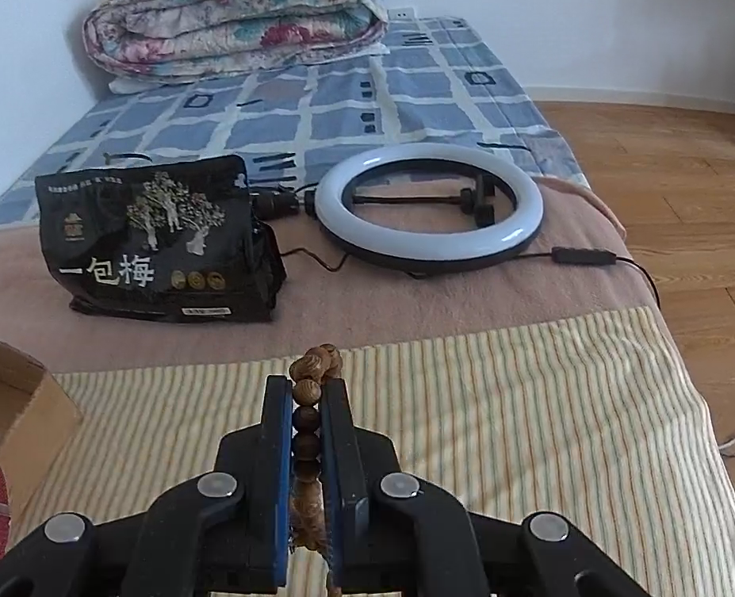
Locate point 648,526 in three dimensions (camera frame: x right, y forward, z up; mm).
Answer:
(195, 265, -154)

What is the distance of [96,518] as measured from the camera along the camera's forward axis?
287 millimetres

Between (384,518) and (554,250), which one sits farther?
(554,250)

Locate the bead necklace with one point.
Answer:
[312,410]

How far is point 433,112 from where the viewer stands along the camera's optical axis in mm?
779

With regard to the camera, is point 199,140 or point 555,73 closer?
point 199,140

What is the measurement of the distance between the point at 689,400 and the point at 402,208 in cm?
35.9

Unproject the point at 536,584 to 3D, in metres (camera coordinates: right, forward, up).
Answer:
(0.024, 0.056, -0.039)

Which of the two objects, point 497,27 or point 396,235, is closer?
point 396,235

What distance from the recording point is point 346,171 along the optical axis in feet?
1.853

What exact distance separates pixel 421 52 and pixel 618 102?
0.961 m

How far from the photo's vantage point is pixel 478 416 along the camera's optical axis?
13.45 inches

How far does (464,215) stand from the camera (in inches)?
20.60

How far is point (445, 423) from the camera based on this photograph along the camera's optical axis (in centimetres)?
34.0

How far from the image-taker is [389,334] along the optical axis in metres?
0.412

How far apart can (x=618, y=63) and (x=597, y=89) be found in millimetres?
134

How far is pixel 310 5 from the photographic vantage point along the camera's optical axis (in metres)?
0.927

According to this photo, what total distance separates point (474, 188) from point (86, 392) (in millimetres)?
466
